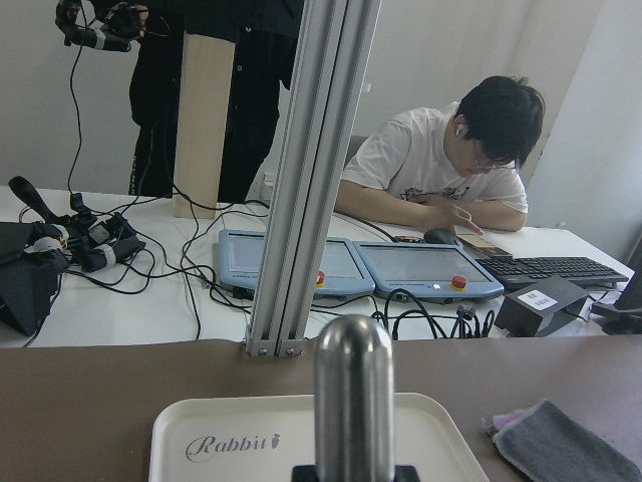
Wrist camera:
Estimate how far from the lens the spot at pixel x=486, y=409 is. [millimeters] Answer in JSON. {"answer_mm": 549}
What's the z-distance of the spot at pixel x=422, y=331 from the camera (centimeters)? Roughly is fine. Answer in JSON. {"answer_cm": 83}
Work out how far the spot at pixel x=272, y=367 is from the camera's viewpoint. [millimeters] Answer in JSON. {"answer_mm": 533}
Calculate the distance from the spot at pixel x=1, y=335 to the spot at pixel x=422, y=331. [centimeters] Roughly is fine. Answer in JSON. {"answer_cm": 65}
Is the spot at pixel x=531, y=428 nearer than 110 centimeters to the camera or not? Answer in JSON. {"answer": true}
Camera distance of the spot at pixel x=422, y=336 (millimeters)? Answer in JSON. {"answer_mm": 819}
